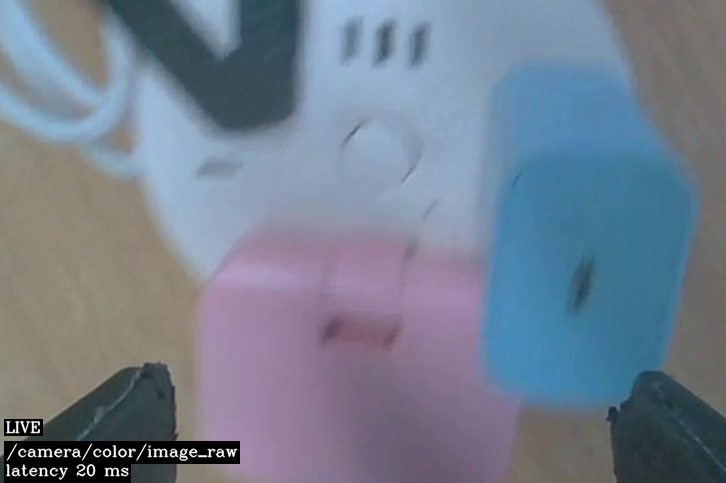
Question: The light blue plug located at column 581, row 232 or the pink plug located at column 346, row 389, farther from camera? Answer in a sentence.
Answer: I think the pink plug.

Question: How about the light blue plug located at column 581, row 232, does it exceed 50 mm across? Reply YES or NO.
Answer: NO

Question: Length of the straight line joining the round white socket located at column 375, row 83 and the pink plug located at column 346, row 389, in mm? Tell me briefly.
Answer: Estimated: 57 mm.

